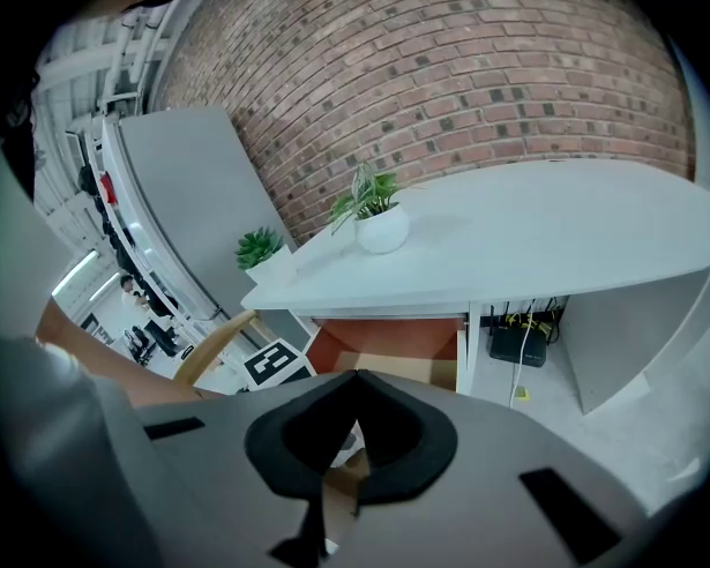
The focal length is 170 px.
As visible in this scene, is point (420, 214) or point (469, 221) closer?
point (469, 221)

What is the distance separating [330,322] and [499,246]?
313 mm

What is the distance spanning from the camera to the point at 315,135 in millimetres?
577

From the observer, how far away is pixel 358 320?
31.1cm

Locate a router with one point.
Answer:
(517, 342)

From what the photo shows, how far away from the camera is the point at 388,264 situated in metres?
0.17

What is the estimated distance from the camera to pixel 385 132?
500 millimetres

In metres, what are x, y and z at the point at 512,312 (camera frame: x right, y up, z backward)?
(0.792, -0.142, -0.697)

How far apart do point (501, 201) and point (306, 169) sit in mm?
764

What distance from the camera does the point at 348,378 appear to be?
94mm

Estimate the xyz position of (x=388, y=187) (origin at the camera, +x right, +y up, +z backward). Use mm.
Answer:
(32, 92, -152)

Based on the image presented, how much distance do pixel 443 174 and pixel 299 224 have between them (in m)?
0.72

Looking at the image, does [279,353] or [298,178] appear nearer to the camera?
[279,353]

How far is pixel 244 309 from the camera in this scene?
2.048ft

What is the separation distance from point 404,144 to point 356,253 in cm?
55.6

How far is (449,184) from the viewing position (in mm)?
391

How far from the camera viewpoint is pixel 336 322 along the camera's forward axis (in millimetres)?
345

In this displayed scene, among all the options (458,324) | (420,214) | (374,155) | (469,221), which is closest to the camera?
(469,221)
